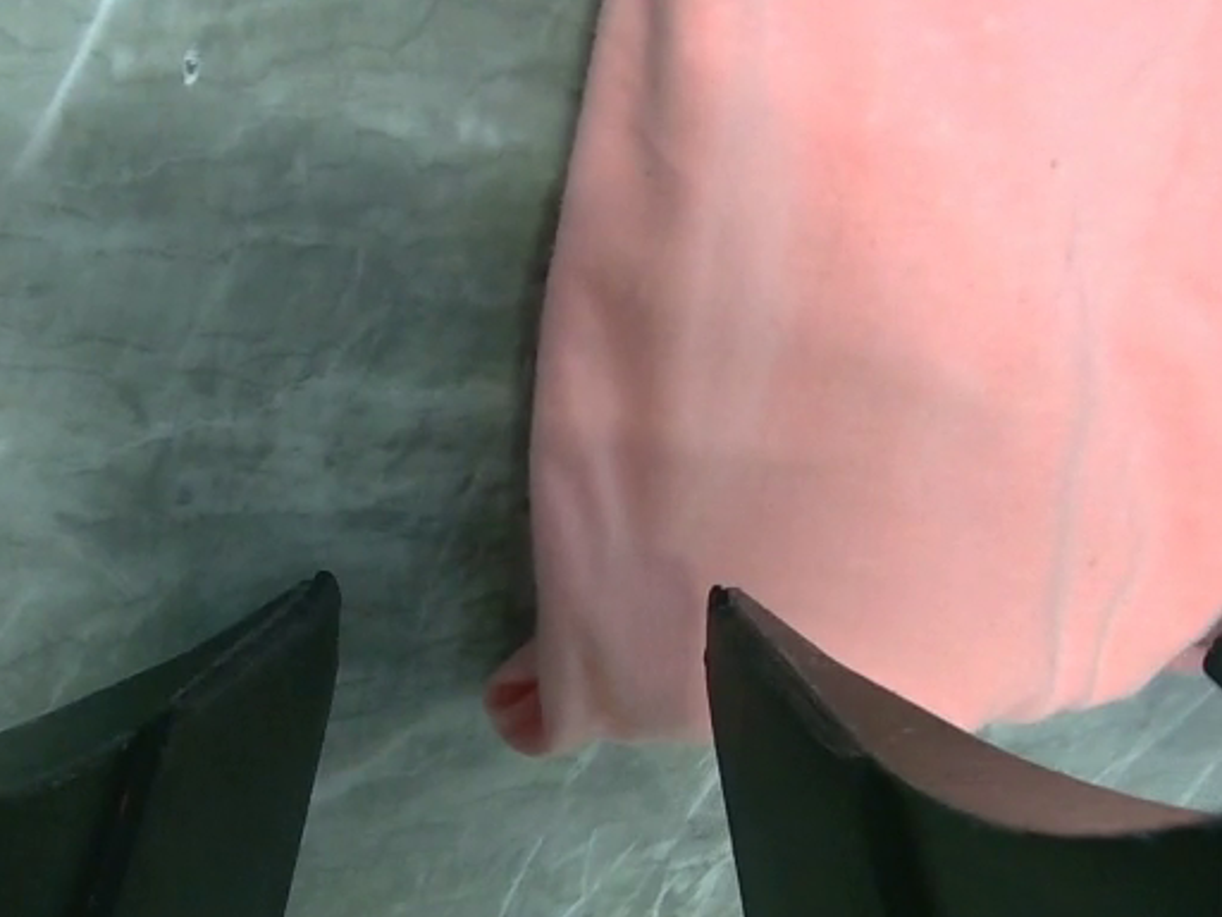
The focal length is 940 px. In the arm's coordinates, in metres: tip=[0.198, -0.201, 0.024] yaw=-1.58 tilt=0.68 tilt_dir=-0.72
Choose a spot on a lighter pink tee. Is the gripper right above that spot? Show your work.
Lighter pink tee: at (932, 347)
Where the gripper would land: (477, 561)
Error right in the image ≈ 0.085 m
Error up in the image ≈ 0.033 m
Image right, in the arm's axes = (cos(yaw), sin(yaw)) = (cos(-1.58), sin(-1.58)) = (-0.009, -1.000)
Image up, in the arm's axes = (-sin(yaw), cos(yaw)) = (1.000, -0.009)
Move = error right × image right + error up × image up = 0.085 × (-0.009, -1.000) + 0.033 × (1.000, -0.009) = (0.032, -0.085) m
Goal = tip + move = (0.198, -0.201) + (0.032, -0.085) = (0.230, -0.286) m
Distance to move = √(0.032² + (-0.085)²) = 0.091 m
Lined up (within 0.02 m)? 0.091 ≥ 0.02, so no
